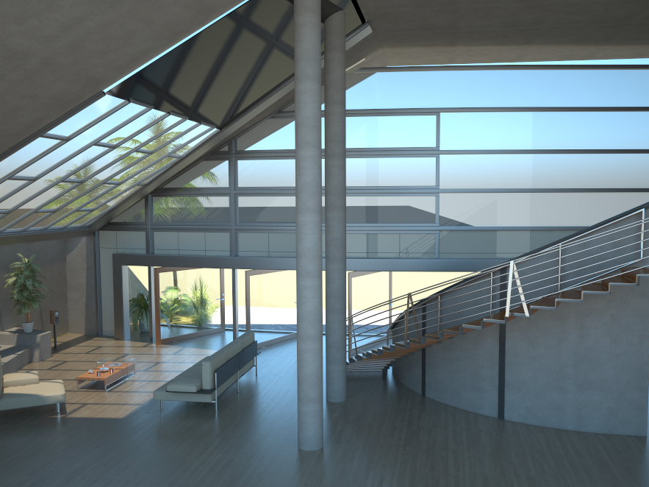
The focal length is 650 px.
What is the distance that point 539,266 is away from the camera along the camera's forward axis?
33.6 ft

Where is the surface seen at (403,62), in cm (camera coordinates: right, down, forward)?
(202, -459, 1660)

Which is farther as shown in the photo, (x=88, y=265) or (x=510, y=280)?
(x=88, y=265)

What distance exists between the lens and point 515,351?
10.5 metres

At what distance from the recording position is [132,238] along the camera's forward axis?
17219 mm

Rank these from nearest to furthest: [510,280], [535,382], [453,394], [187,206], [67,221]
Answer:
[510,280], [535,382], [453,394], [67,221], [187,206]

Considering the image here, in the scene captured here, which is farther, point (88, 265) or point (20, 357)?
point (88, 265)

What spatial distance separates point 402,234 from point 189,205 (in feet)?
17.8

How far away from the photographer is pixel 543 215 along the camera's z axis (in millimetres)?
15159

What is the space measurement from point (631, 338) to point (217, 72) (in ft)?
26.1

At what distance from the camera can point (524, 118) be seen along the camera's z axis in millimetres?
15009

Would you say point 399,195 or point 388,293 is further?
point 388,293

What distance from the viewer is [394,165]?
15.3 meters

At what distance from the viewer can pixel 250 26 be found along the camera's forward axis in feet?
32.9

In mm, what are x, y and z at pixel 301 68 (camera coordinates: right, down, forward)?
(-316, -2437, 9153)

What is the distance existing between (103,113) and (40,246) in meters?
7.88

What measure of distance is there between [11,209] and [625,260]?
10.9 meters

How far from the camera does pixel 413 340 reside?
10513mm

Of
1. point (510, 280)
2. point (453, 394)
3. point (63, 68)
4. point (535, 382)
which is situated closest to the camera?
point (63, 68)

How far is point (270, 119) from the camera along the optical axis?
15.8 meters

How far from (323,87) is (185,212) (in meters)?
4.68

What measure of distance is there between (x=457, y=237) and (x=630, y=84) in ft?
17.4

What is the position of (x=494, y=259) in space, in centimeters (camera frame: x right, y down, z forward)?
(392, 37, 1497)
